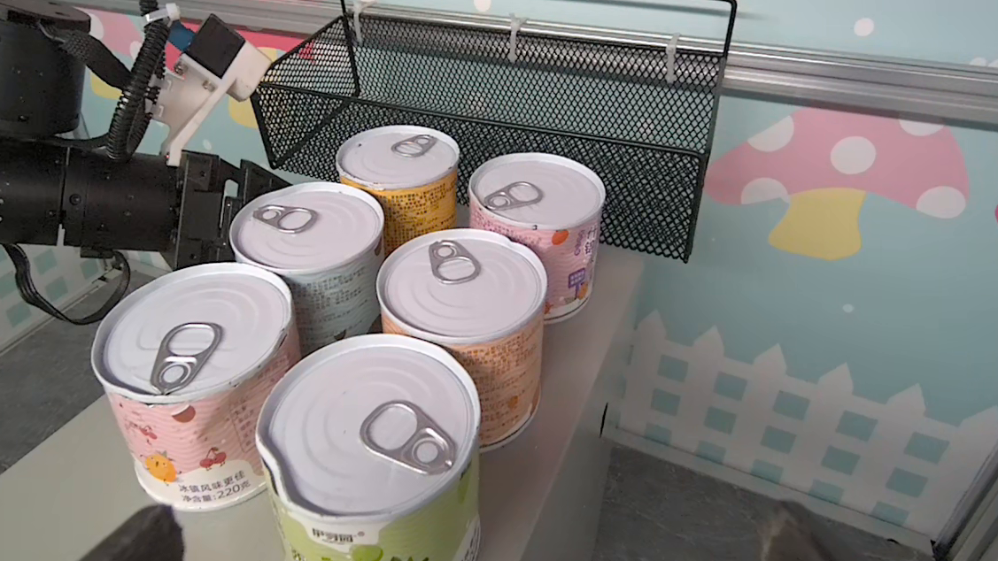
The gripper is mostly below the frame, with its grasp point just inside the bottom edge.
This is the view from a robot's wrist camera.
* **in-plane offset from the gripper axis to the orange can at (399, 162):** Left by 4 cm, down by 5 cm.
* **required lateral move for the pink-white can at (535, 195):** Right.
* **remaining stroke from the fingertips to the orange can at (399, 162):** 27 cm.
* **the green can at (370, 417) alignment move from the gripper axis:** Left by 3 cm, down by 6 cm.
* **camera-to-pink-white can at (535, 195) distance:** 32 cm.
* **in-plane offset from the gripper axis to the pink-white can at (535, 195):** Right by 4 cm, down by 5 cm.
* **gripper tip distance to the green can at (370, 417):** 11 cm.
